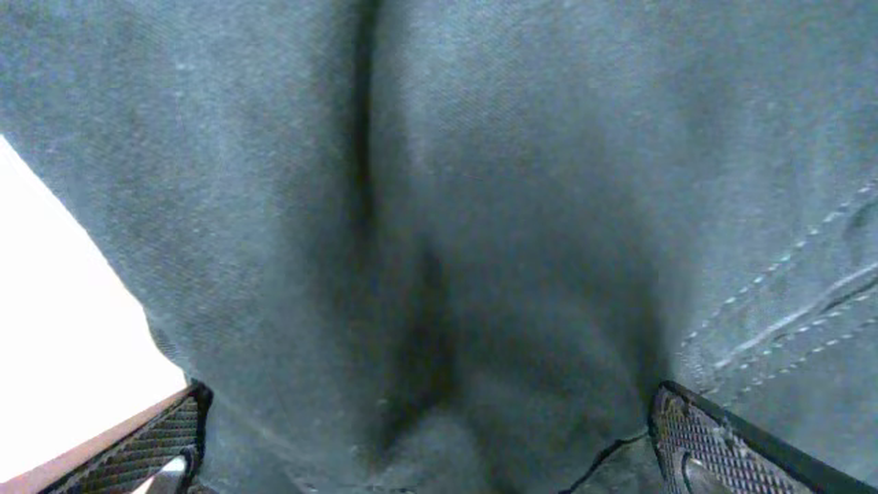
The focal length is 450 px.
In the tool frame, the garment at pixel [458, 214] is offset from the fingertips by 0.5 centimetres right, 3.9 centimetres up and 1.2 centimetres forward.
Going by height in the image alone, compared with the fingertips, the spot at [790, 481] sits lower.
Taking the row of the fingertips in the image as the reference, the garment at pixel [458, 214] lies above it.
